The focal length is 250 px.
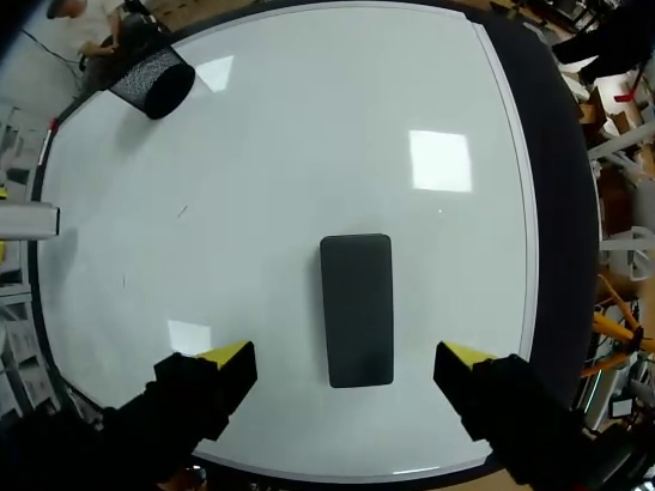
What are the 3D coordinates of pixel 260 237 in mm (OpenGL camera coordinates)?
(-57, 7, -210)

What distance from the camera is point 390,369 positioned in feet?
0.526

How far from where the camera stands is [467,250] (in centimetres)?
19.1

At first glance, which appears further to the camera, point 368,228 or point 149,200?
point 149,200

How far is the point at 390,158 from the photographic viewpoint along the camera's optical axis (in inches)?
7.84

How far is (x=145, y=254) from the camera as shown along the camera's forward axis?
0.225 metres

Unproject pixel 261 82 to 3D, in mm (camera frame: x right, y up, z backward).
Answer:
(-70, 169, -215)

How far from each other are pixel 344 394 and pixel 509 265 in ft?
0.631

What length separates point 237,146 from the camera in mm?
215

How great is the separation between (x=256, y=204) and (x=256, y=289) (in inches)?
2.87

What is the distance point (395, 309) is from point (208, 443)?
285 millimetres

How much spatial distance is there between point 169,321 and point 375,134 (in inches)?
10.74

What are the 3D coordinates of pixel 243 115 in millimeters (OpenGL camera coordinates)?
(-83, 128, -215)

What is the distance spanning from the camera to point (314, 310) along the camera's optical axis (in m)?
0.204

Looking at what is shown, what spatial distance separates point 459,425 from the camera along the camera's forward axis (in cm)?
18.6

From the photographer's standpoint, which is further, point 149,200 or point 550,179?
point 149,200

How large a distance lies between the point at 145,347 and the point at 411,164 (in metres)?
0.346

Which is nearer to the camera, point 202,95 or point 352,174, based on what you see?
point 352,174

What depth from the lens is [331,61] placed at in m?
0.208

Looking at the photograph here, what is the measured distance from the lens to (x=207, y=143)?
219mm

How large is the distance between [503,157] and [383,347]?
0.204m
